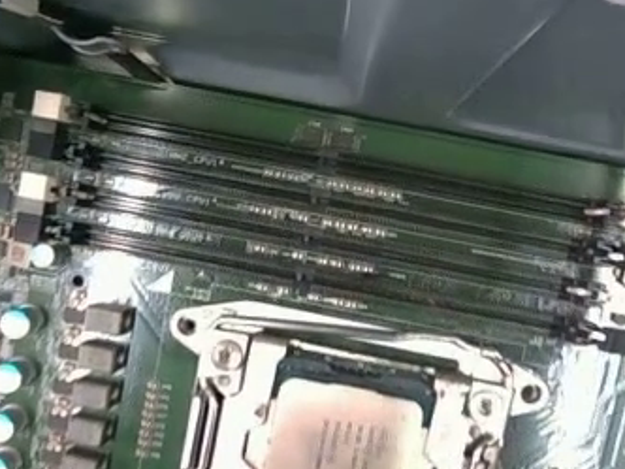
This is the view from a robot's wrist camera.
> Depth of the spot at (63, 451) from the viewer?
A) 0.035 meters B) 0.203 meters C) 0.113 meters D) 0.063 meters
B) 0.203 meters
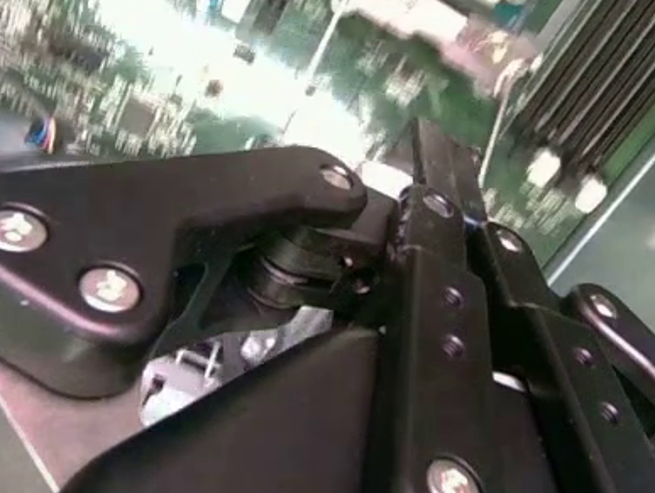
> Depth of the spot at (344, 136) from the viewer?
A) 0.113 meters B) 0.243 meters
B) 0.243 meters
